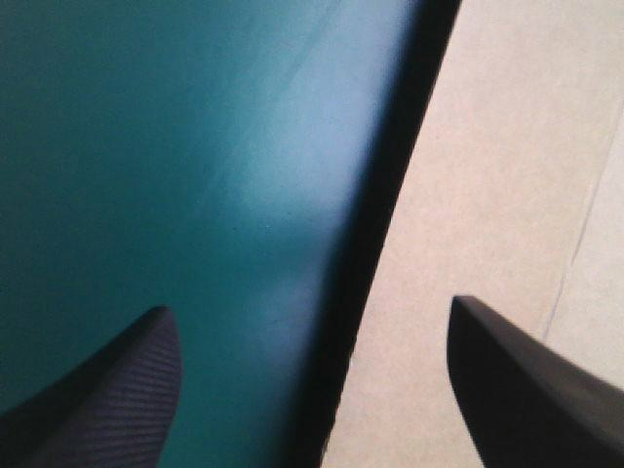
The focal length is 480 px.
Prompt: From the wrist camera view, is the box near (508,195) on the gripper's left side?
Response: no

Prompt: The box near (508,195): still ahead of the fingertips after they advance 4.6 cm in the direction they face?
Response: yes

